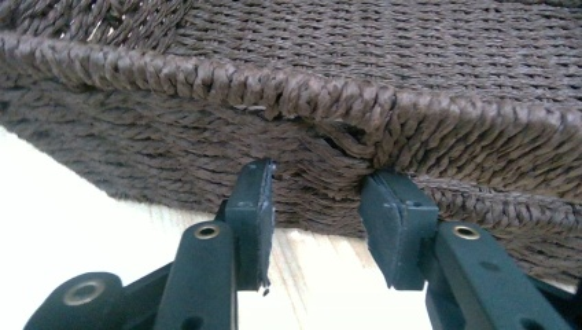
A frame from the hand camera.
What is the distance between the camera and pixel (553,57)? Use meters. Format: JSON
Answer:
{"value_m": 0.226}
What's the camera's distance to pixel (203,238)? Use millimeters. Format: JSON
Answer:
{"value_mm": 66}
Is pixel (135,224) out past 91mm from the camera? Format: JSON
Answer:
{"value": true}
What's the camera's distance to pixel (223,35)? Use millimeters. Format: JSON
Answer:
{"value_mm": 231}
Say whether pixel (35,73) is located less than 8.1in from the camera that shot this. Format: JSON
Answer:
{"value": true}
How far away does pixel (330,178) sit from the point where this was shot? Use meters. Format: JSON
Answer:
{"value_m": 0.099}
